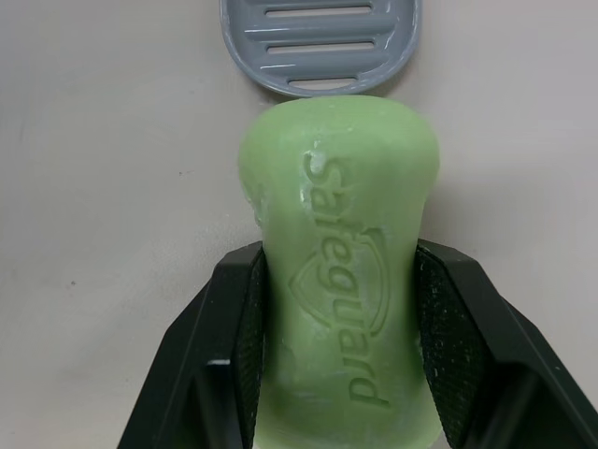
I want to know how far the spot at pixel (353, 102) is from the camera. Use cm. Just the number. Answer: 8.8
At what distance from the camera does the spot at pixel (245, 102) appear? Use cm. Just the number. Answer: 11.6
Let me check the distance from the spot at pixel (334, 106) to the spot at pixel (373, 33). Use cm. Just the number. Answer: 4.4
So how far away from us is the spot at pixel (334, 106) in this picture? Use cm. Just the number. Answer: 8.6
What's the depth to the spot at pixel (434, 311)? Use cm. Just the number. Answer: 7.5
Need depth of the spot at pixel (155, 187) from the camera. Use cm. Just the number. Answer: 11.1
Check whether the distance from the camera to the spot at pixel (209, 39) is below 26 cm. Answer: yes
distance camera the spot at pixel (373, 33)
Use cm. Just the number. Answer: 11.2
